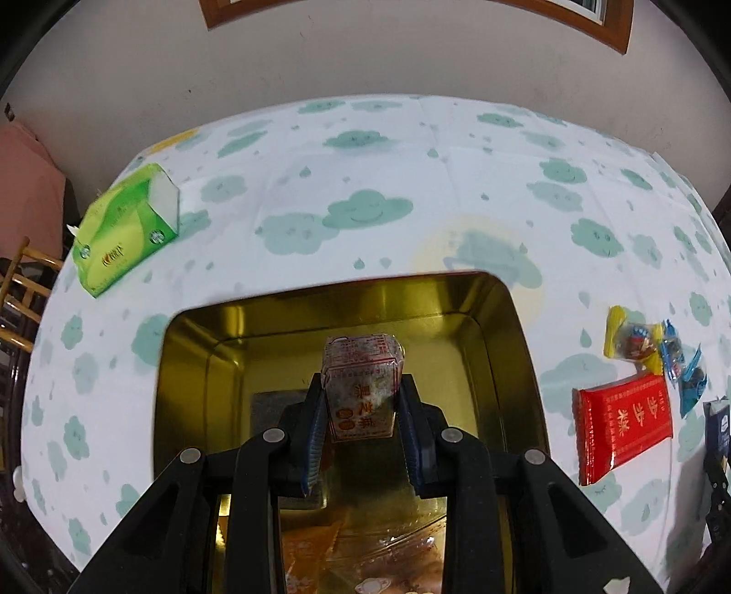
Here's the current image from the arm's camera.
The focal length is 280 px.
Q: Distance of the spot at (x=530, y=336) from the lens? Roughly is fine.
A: Approx. 16 centimetres.
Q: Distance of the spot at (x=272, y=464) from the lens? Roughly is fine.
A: Approx. 7 centimetres.
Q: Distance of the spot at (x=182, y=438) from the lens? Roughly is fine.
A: Approx. 12 centimetres.
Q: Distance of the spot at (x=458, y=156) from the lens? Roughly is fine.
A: Approx. 24 centimetres.
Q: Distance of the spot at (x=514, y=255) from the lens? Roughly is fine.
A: Approx. 18 centimetres.
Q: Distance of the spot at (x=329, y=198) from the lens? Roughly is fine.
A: Approx. 22 centimetres.
